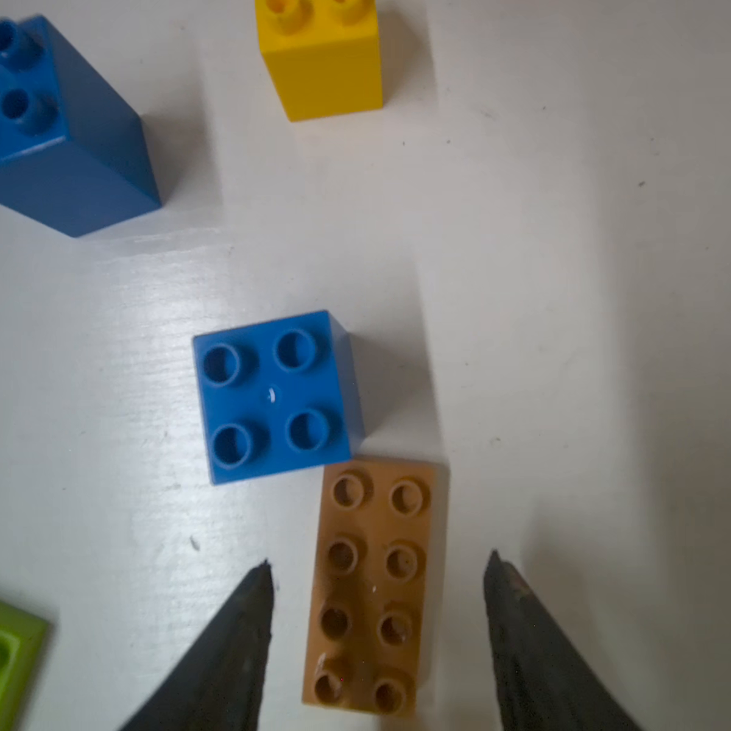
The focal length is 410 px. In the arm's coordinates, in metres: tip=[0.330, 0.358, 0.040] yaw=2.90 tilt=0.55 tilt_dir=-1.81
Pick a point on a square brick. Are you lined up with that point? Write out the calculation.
Square brick: pixel (275, 396)
Spot straight below the gripper: (369, 566)
Gap right in the picture: about -0.022 m
Gap up in the picture: about 0.043 m
Picture right, in the arm's axes = (cos(yaw), sin(yaw)) = (cos(2.90), sin(2.90)) = (-0.971, 0.239)
Picture up, in the arm's axes = (-sin(yaw), cos(yaw)) = (-0.239, -0.971)
Move = gap right * picture right + gap up * picture up = -0.022 * (-0.971, 0.239) + 0.043 * (-0.239, -0.971) = (0.011, -0.047) m
Goal = tip + move = (0.330, 0.358) + (0.011, -0.047) = (0.341, 0.311) m
Length of the move = sqrt(0.011^2 + (-0.047)^2) = 0.048 m
Lined up (within 0.02 m)? 0.048 >= 0.02, so no
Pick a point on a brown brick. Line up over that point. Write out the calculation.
Brown brick: pixel (370, 633)
Spot straight below the gripper: (369, 566)
Gap right in the picture: about 0.000 m
Gap up in the picture: about -0.016 m
Picture right, in the arm's axes = (cos(yaw), sin(yaw)) = (cos(2.90), sin(2.90)) = (-0.971, 0.239)
Picture up, in the arm's axes = (-sin(yaw), cos(yaw)) = (-0.239, -0.971)
Move = gap right * picture right + gap up * picture up = 0.000 * (-0.971, 0.239) + (-0.016) * (-0.239, -0.971) = (0.004, 0.016) m
Goal = tip + move = (0.330, 0.358) + (0.004, 0.016) = (0.334, 0.374) m
Length of the move = sqrt(0.004^2 + 0.016^2) = 0.016 m
Already lined up (within 0.02 m)? 0.016 < 0.02, so yes
